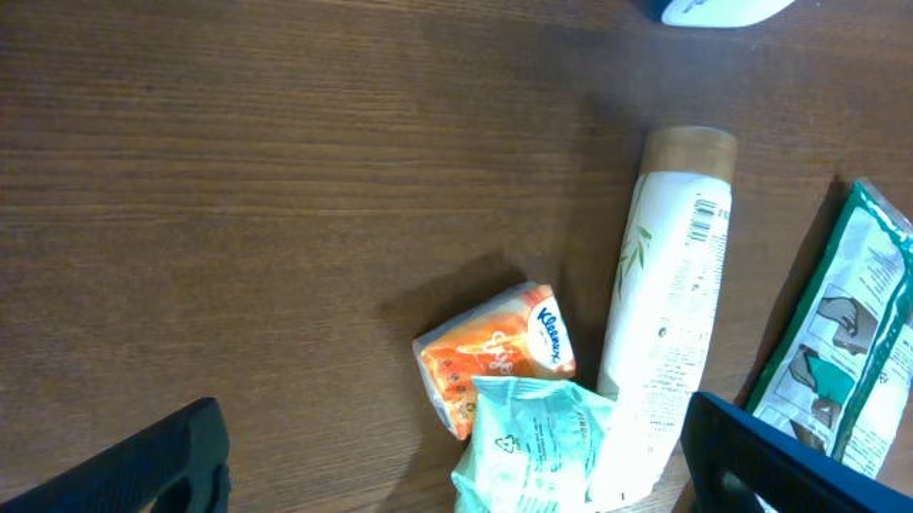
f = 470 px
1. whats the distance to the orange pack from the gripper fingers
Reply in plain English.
The distance from the fingertips to the orange pack is 133 mm.
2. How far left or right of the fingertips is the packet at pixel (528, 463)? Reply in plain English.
The left/right gap between the gripper fingers and the packet at pixel (528, 463) measures 33 mm right.
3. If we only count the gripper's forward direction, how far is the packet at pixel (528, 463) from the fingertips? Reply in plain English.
To be level with the packet at pixel (528, 463), the gripper must still advance 79 mm.
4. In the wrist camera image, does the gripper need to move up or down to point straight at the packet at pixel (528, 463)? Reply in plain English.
Going by the hand-eye camera, the hand must shift toward the packet at pixel (528, 463) down.
